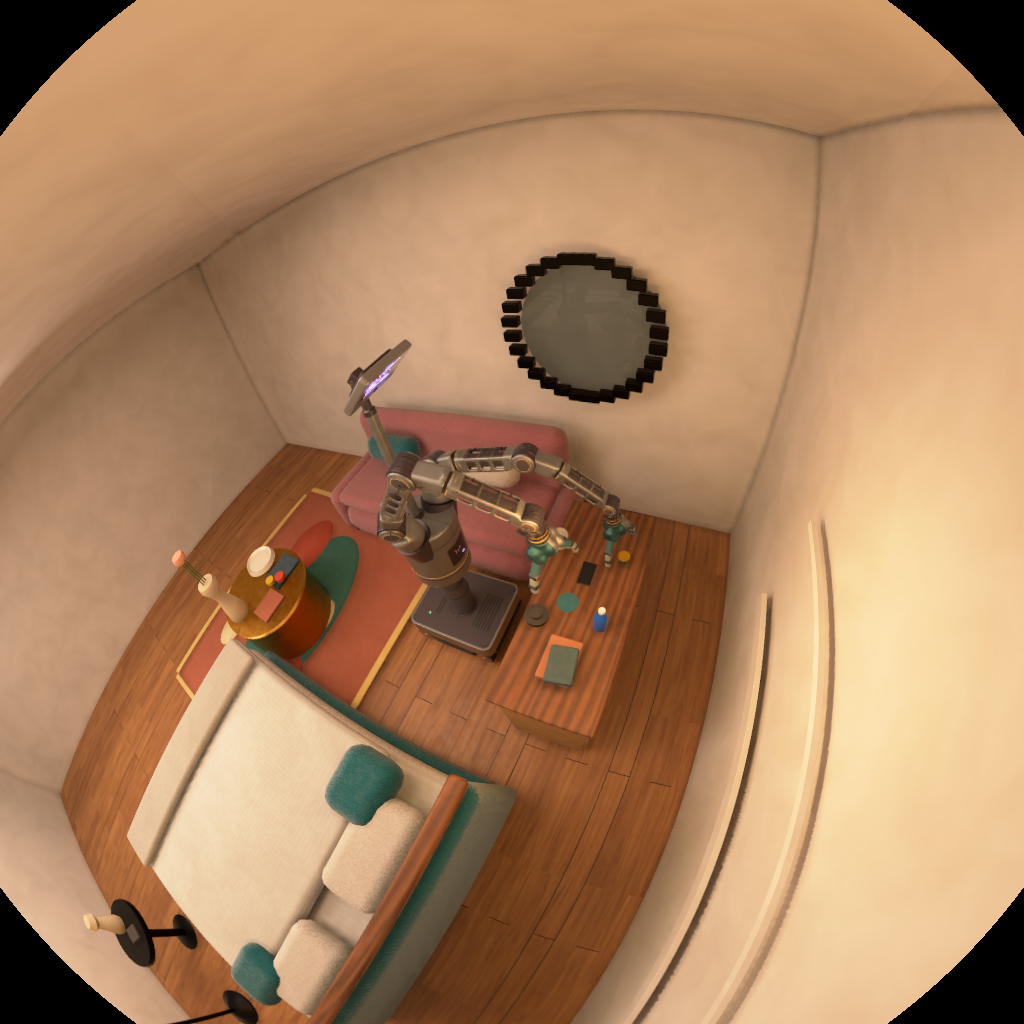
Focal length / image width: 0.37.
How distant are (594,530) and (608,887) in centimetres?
220.4

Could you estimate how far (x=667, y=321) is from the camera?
194.2 centimetres

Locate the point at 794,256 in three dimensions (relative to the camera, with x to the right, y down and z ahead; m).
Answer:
(1.477, -1.335, 1.292)

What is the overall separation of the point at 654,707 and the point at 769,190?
120.99 inches

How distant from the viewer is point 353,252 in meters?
2.307

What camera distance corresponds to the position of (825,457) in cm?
120.3

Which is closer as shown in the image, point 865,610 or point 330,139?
point 865,610

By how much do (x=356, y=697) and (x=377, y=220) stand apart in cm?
344.5

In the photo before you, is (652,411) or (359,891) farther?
(652,411)

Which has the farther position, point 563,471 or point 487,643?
point 487,643

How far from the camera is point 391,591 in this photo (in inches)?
119.52

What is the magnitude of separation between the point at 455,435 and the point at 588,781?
261.7 cm

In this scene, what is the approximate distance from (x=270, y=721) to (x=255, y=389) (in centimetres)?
441.7

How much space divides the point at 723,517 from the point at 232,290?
5.556 metres

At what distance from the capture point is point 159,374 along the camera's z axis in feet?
9.491

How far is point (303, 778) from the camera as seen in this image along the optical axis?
58.35 inches

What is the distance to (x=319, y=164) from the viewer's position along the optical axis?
4.118ft

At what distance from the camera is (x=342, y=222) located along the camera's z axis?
211.2 centimetres

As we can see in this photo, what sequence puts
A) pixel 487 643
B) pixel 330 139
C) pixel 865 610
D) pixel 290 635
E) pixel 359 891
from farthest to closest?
pixel 290 635
pixel 487 643
pixel 359 891
pixel 330 139
pixel 865 610

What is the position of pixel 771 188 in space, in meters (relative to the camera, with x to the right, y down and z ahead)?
(1.284, -1.601, 1.087)

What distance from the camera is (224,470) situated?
161.70 inches

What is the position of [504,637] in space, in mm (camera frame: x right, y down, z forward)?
(-52, 866, 2547)

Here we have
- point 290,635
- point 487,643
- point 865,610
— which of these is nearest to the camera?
point 865,610
